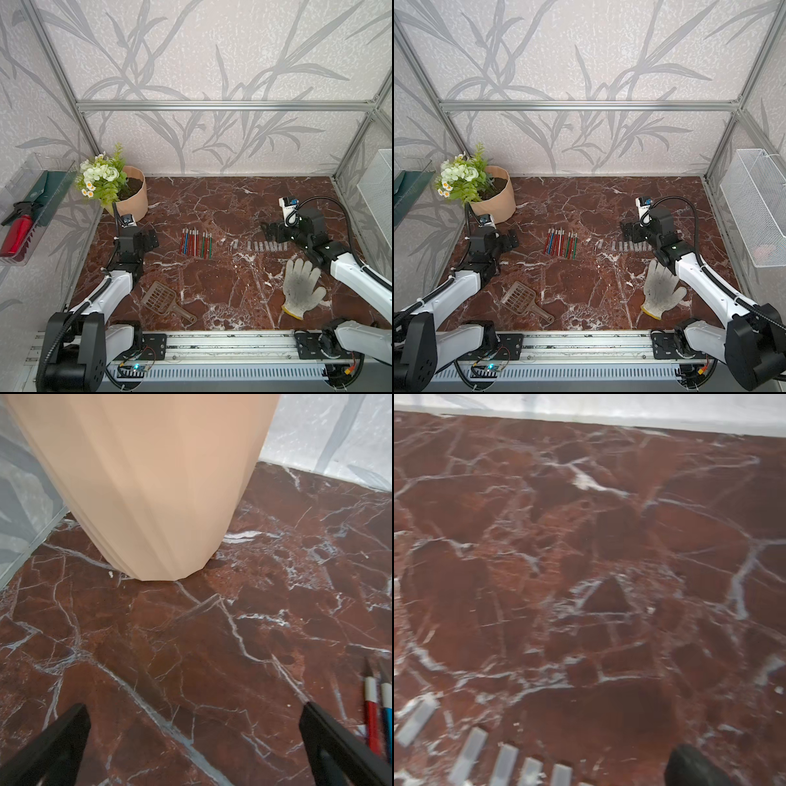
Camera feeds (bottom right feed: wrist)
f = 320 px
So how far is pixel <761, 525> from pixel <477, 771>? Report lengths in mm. Approximately 337 millimeters.
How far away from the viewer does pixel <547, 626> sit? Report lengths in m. Close to 0.31 meters.
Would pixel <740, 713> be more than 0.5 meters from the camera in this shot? No.
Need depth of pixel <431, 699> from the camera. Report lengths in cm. It's 26 centimeters away.
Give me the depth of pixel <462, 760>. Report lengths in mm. That's 246 millimeters.
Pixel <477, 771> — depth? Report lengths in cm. Looks like 25 centimeters.
